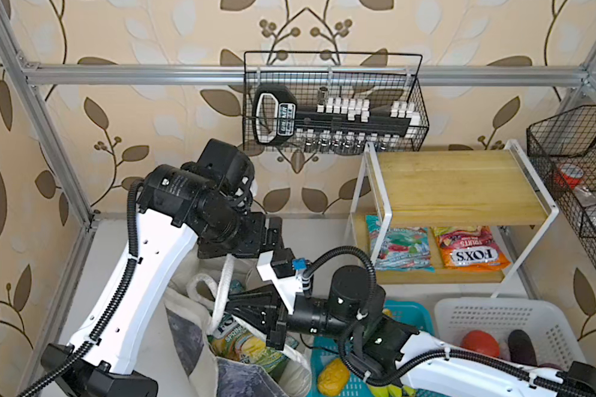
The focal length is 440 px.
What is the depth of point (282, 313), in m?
0.619
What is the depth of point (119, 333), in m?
0.467
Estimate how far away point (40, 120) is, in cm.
100.5
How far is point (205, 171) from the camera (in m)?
0.566
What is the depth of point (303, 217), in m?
1.253
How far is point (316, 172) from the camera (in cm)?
113.7
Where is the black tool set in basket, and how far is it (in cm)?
(337, 126), 85.2 cm
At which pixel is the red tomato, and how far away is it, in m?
(480, 339), 0.936 m
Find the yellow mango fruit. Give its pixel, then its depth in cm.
(331, 382), 87.2 cm
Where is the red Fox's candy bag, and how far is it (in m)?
(461, 247), 0.914 m
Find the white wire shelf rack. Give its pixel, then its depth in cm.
(424, 211), 77.6 cm
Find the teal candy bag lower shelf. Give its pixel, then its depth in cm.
(402, 249), 90.2 cm
